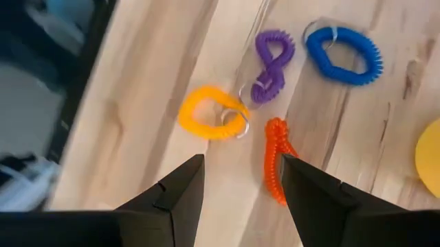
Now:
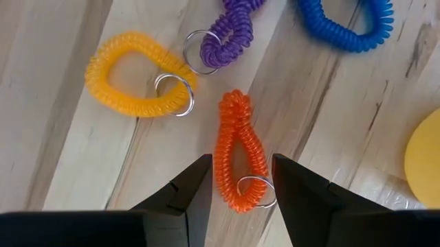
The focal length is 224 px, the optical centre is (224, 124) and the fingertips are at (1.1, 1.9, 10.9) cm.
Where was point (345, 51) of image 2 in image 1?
[352, 84]
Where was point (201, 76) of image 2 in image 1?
[252, 110]
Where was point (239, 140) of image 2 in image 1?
[281, 152]
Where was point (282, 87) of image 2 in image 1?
[309, 113]
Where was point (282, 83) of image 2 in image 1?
[308, 110]
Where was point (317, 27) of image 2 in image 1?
[329, 72]
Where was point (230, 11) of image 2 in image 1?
[269, 67]
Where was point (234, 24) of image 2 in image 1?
[271, 75]
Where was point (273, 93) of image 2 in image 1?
[303, 118]
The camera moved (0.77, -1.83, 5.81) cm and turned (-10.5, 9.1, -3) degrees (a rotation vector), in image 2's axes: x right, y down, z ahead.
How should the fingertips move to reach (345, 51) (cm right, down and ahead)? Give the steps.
Match in image 1: (352, 84)
Lens distortion: small
Corrected for the turn = (352, 84) rotated by (10.5, -9.1, 3) degrees = (316, 50)
Parallax in x = 316 − 345 = -29 px
Pixels from centre = 316 − 224 = 92 px
Depth = (focal length × move right − pixels from centre × move ahead) ÷ parallax = (224 × 0.77 − 92 × 5.81) ÷ (-29) = (172.48 − 534.52) ÷ (-29) = -362.04 ÷ (-29) = 12.5 cm
Right of the camera = (x − centre x) × depth ÷ focal length = (345 − 224) × 12.5 ÷ 224 = 6.8 cm
Down from the camera = (y − centre y) × depth ÷ focal length = (51 − 124) × 12.5 ÷ 224 = -4.1 cm
From the fingertips = (right, down, depth) − fingertips = (6.8, -4.1, 12.5) − (1.1, 1.9, 10.9) = (5.7, -6.0, 1.6) cm
If I closed now, would that point be between the fingertips? no
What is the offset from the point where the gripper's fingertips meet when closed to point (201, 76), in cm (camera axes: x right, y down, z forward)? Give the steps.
Match in image 1: (252, 110)
Lens distortion: small
Corrected for the turn = (252, 110) rotated by (10.5, -9.1, 3) degrees = (218, 69)
Parallax in x = 218 − 201 = 17 px
Pixels from centre = 218 − 224 = -6 px
Depth = (focal length × move right − pixels from centre × move ahead) ÷ parallax = (224 × 0.77 − (-6) × 5.81) ÷ 17 = (172.48 − (-34.86)) ÷ 17 = 207.34 ÷ 17 = 12.2 cm
Right of the camera = (x − centre x) × depth ÷ focal length = (201 − 224) × 12.2 ÷ 224 = -1.3 cm
Down from the camera = (y − centre y) × depth ÷ focal length = (76 − 124) × 12.2 ÷ 224 = -2.6 cm
From the fingertips = (right, down, depth) − fingertips = (-1.3, -2.6, 12.2) − (1.1, 1.9, 10.9) = (-2.4, -4.5, 1.3) cm
If I closed now, would that point be between the fingertips? no
